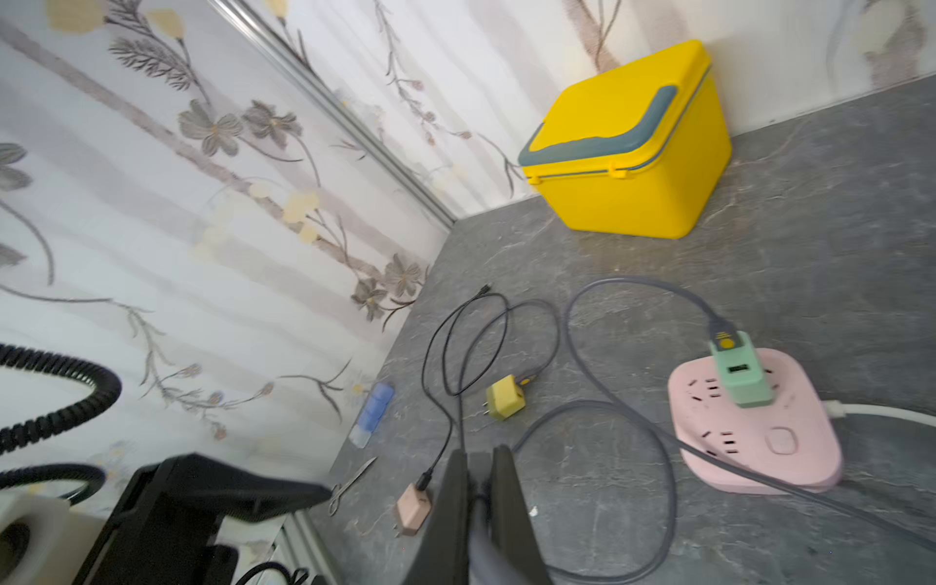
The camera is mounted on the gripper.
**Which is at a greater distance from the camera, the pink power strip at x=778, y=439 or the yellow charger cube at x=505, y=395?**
The yellow charger cube is further.

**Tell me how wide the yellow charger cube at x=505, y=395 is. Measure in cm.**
Looks like 5.1cm.

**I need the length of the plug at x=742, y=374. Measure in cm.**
It's 6.2cm long.

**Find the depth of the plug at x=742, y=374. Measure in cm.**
Depth: 23.6cm.

